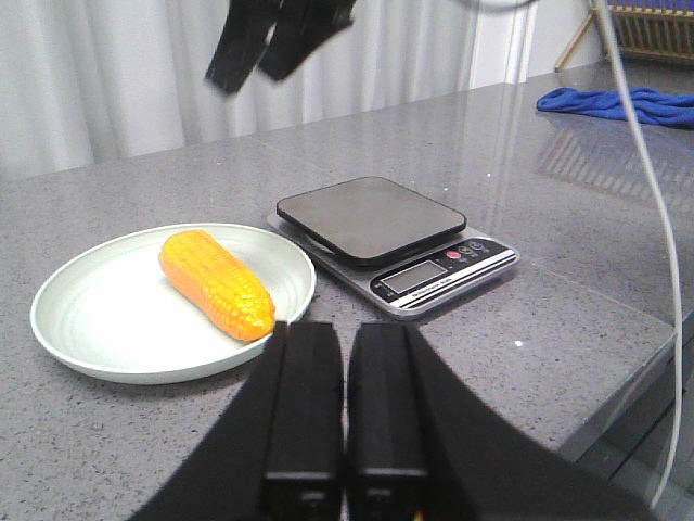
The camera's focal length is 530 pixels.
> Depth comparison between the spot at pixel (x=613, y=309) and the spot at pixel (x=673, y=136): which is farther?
The spot at pixel (x=673, y=136), by depth.
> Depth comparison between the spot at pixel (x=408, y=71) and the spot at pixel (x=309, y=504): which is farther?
The spot at pixel (x=408, y=71), by depth.
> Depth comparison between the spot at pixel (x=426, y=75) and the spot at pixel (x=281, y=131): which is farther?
The spot at pixel (x=426, y=75), by depth.
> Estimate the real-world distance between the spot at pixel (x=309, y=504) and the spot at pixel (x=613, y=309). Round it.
The distance is about 40 cm.
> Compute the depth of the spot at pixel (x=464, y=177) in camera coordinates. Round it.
It's 67 cm away.
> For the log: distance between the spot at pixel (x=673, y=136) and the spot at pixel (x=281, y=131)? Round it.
Around 61 cm.
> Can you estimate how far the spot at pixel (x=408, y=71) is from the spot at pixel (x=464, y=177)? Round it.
Close to 40 cm.
